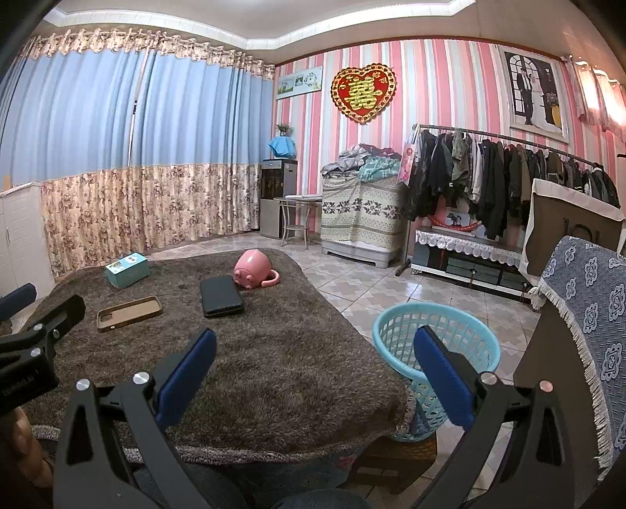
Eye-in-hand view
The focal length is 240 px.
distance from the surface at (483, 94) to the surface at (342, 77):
165 cm
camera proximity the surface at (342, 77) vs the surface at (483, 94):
the surface at (483, 94)
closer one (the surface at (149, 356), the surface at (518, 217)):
the surface at (149, 356)
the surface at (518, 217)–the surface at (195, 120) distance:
347 cm
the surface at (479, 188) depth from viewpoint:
146 cm
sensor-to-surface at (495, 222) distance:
144 cm
